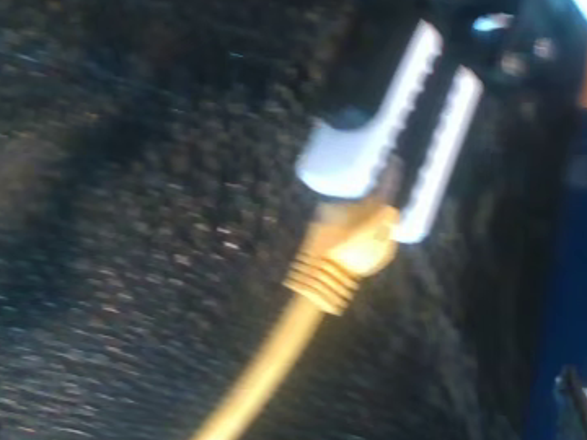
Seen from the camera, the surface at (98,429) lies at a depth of 505 mm.
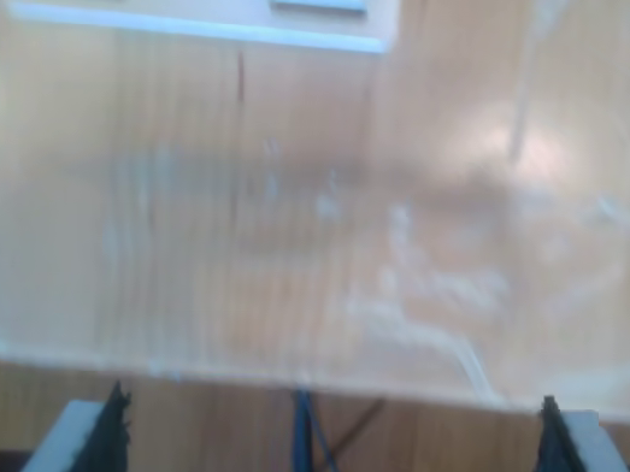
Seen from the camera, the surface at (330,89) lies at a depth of 240 mm.
